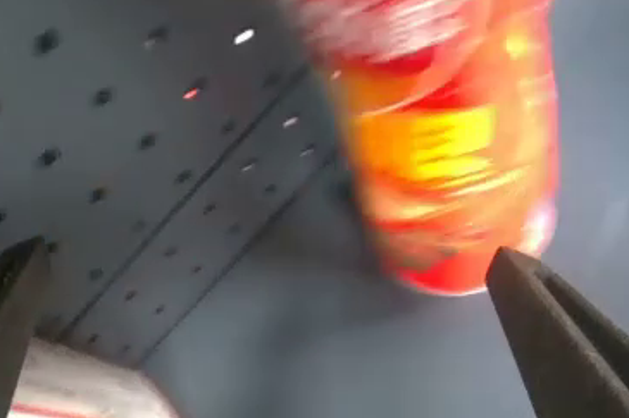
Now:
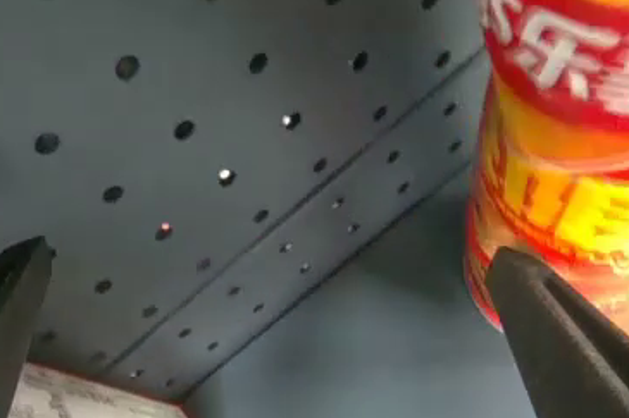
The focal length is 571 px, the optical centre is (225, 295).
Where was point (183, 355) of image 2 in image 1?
[133, 319]
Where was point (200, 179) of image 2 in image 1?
[124, 144]
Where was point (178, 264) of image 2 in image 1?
[116, 225]
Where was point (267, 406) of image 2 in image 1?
[216, 358]
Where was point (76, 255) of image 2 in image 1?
[23, 217]
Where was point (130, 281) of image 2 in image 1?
[74, 242]
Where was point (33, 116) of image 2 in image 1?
out of view
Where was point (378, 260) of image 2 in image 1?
[297, 217]
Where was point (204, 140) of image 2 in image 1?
[122, 106]
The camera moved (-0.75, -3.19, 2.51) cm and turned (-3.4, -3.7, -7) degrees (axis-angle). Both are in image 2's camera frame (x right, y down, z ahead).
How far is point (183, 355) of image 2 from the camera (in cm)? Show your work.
In image 1: (133, 319)
Lens distortion: small
Without the rotation = (133, 319) rotated by (3.4, 3.7, 7) degrees = (170, 276)
Parallax in y = 276 − 355 = -79 px
Pixels from centre = 276 − 295 = -19 px
Depth = (focal length × move down − pixels from centre × move ahead) ÷ parallax = (571 × (-3.19) − (-19) × 2.51) ÷ (-79) = (-1821.49 − (-47.69)) ÷ (-79) = -1773.8 ÷ (-79) = 22.5 cm
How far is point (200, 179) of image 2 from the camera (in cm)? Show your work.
In image 1: (124, 144)
Lens distortion: small
Without the rotation = (124, 144) rotated by (3.4, 3.7, 7) degrees = (181, 99)
Parallax in y = 99 − 179 = -80 px
Pixels from centre = 99 − 295 = -196 px
Depth = (focal length × move down − pixels from centre × move ahead) ÷ parallax = (571 × (-3.19) − (-196) × 2.51) ÷ (-80) = (-1821.49 − (-491.96)) ÷ (-80) = -1329.53 ÷ (-80) = 16.6 cm
